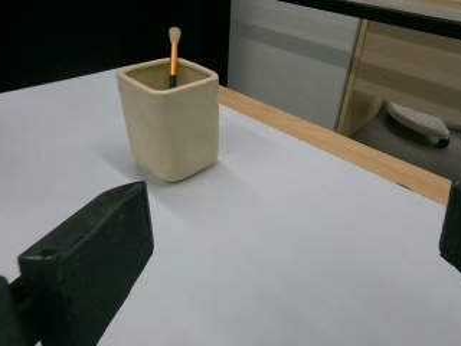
Operator: Can you tell how far the brush is from the camera?
Robot: about 33.4 centimeters
Operator: Can you tell how far the cup is from the camera?
Robot: about 28.8 centimeters
Operator: Before the grasp: does the cup fit within a 16 centimeters grip aperture? Reply YES or NO.
Robot: YES
Operator: What is the true 3D distance from the cup at (169, 117) to the brush at (173, 55)?
Robot: about 8.8 centimeters
